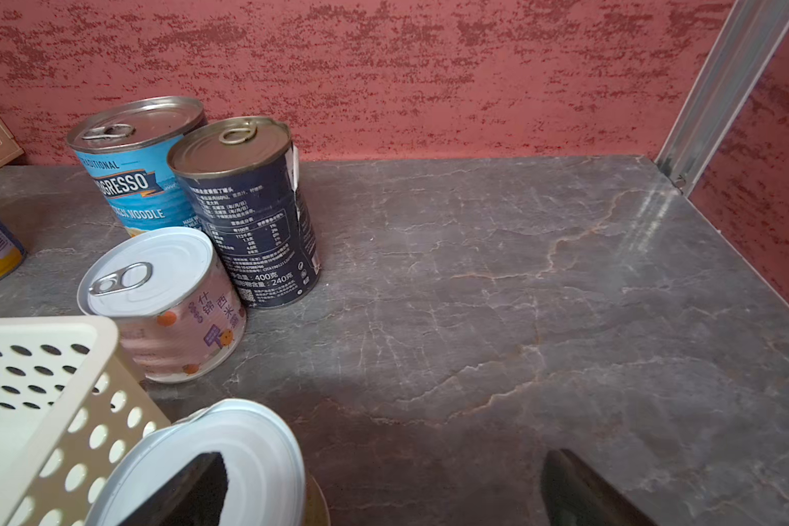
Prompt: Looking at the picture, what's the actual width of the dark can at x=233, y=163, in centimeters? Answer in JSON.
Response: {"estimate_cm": 6.3}

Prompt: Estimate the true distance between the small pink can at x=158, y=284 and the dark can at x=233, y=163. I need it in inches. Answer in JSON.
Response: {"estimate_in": 3.1}

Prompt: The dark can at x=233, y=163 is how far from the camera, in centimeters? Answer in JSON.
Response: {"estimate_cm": 19.5}

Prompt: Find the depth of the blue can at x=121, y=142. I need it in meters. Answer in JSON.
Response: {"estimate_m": 0.218}

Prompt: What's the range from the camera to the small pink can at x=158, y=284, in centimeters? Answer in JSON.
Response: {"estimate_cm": 19.8}

